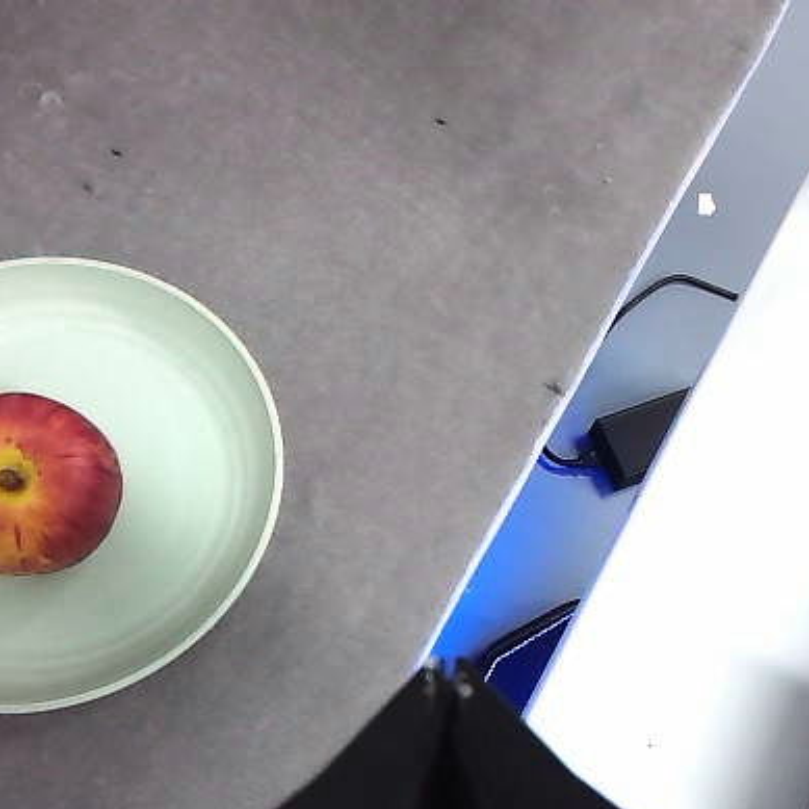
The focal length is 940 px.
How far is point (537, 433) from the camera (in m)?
0.448
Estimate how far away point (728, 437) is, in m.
0.456
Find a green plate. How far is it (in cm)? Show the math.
Pixel: (100, 337)
Edges: (30, 261), (30, 710)
Size in pixels = 710 - 261 = 449 px
Actual size ≈ 19.7 cm
Distance = focal length × actual size / size in pixels = 940 × 19.7 / 449 = 41.2 cm
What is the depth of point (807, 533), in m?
0.443
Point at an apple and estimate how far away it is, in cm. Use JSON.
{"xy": [17, 483], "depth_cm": 34.3}
